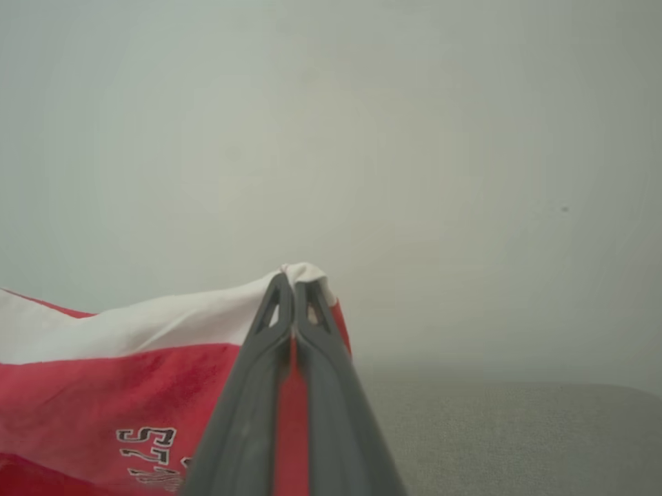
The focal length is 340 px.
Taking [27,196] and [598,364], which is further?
[27,196]

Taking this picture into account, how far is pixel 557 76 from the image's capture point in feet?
1.506

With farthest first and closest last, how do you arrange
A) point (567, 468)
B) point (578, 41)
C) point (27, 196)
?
point (27, 196) → point (578, 41) → point (567, 468)

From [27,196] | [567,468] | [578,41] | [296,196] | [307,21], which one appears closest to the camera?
[567,468]

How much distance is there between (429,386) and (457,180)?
0.391 metres

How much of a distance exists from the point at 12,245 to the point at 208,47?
82.3 centimetres

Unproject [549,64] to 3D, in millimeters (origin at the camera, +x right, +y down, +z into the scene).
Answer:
(279, -235, 458)

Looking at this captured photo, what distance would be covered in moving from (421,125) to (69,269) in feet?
3.078

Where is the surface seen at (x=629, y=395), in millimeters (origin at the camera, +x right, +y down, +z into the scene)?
(449, 222, 501)

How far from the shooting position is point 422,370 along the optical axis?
0.643 m

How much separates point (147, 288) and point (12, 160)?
16.01 inches

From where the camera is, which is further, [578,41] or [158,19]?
[158,19]

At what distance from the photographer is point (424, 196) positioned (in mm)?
552

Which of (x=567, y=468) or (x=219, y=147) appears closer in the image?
(x=567, y=468)

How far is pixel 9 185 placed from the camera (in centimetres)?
71.3

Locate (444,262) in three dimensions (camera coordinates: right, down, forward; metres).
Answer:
(0.188, 0.024, 0.573)

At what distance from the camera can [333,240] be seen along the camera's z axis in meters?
0.617

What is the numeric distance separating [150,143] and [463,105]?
0.572 meters

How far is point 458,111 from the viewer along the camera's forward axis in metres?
0.504

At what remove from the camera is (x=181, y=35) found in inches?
22.80

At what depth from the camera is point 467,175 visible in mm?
526

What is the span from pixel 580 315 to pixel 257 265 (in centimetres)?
56.3

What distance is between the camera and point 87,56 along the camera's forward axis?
0.642m
